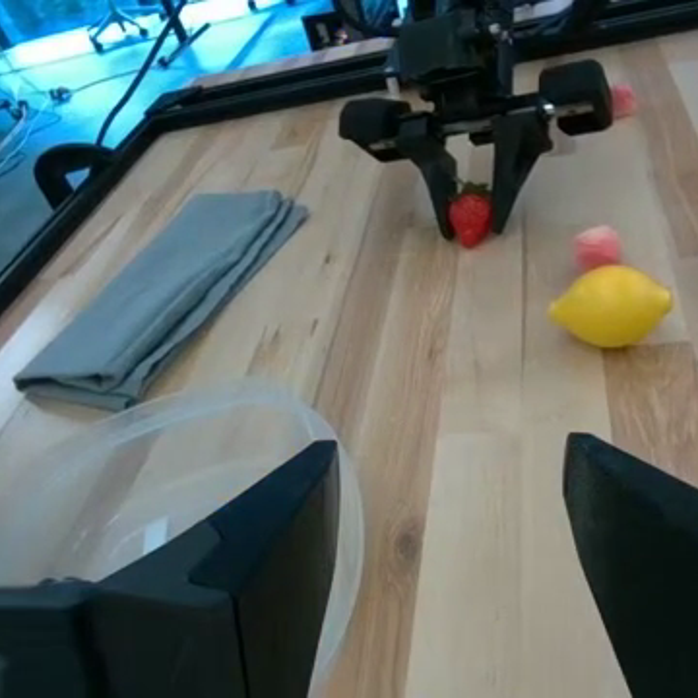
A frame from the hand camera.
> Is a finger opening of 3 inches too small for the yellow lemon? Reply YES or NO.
NO.
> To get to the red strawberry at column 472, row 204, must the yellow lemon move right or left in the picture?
Left.
